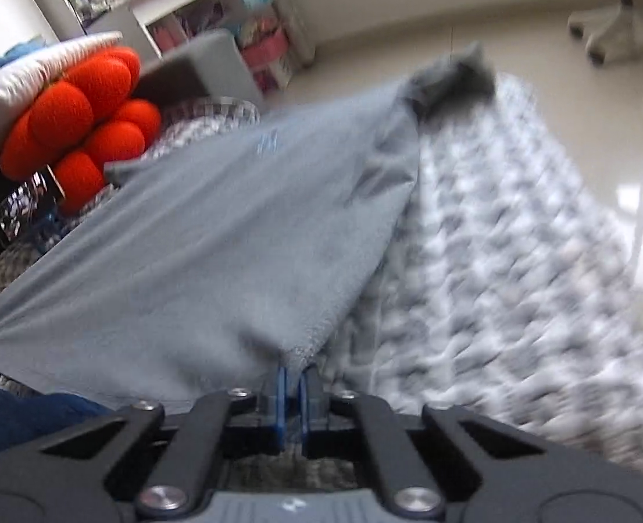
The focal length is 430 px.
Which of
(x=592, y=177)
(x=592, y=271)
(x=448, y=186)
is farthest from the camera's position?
(x=592, y=177)

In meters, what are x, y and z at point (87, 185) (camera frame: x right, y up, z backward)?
(-0.439, 0.147, -0.720)

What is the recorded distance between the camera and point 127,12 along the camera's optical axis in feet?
3.879

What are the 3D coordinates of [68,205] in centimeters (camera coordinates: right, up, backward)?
(-47.7, 11.0, -71.5)

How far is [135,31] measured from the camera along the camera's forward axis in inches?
48.60

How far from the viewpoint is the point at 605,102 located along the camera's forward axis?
3.438 feet

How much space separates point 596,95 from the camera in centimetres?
108.9

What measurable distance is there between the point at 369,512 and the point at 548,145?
0.414 meters

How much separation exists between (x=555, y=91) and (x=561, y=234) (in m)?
1.201

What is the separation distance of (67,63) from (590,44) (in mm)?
1605

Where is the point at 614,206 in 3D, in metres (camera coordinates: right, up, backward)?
(0.651, 0.122, -0.790)

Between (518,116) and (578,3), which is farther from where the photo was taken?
(578,3)

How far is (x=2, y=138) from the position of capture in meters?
0.703

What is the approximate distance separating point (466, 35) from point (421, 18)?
0.320 metres

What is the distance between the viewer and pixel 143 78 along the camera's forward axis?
866 mm

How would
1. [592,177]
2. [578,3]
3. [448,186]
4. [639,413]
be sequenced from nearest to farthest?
1. [639,413]
2. [448,186]
3. [592,177]
4. [578,3]

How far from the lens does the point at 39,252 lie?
684mm

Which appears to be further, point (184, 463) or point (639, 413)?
point (639, 413)

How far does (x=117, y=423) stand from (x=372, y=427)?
0.055 metres

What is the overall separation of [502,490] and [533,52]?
1.821m

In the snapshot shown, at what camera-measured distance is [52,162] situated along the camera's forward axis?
2.395 ft

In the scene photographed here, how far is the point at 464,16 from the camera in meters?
1.860

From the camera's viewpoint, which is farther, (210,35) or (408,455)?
(210,35)
